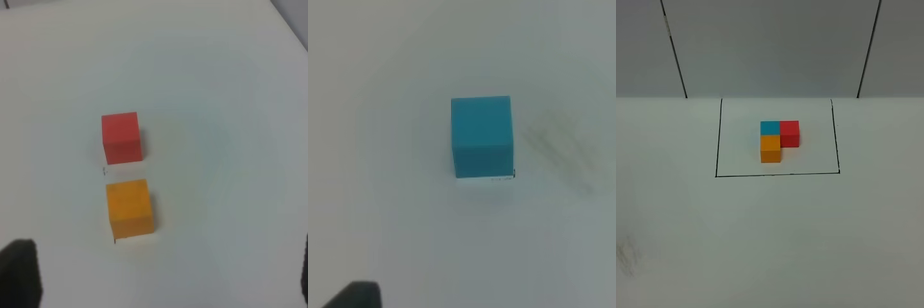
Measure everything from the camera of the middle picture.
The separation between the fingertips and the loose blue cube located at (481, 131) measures 24 cm.
